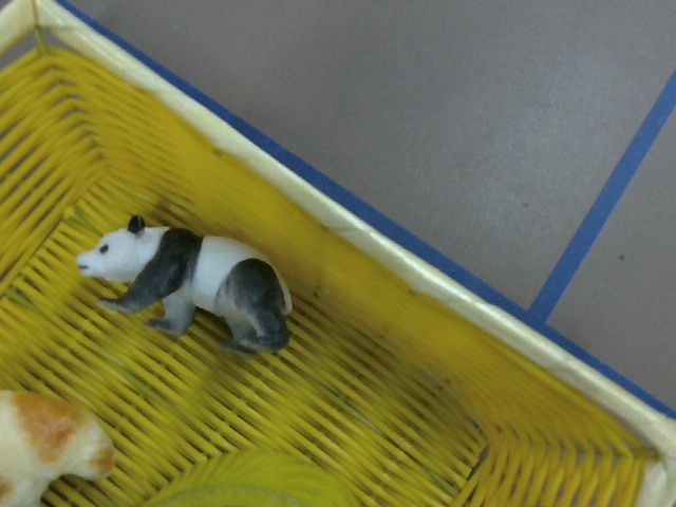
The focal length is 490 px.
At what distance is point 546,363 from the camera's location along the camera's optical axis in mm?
163

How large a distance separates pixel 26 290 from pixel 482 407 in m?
0.21

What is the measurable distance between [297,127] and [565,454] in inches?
7.49

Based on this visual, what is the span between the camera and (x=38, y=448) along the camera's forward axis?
0.18 meters

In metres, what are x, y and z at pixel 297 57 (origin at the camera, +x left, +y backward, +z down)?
(0.022, -0.260, -0.104)

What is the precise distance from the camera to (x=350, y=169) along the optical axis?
0.25 m

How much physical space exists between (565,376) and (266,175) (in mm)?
124

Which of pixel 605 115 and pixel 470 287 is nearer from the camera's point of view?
pixel 470 287

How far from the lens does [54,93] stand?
199 millimetres

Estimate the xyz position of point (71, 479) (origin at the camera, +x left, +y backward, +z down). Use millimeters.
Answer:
(114, -206, 97)

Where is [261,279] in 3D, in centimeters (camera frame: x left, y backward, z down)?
(3.1, -19.7, 1.1)

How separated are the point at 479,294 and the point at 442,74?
0.12 m

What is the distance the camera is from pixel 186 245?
200 mm

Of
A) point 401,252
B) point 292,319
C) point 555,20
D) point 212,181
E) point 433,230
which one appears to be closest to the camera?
point 401,252

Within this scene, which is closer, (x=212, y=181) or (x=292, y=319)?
(x=212, y=181)

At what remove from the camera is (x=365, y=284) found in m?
0.19

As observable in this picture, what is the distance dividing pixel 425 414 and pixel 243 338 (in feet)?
0.29

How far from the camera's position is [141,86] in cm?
18.3

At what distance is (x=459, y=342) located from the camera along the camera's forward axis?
7.14 inches

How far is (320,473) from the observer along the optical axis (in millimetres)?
212

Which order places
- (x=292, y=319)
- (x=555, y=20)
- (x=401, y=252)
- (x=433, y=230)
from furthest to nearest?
(x=555, y=20) → (x=433, y=230) → (x=292, y=319) → (x=401, y=252)

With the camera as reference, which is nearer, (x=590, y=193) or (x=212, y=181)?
(x=212, y=181)

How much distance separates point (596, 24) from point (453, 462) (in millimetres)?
248
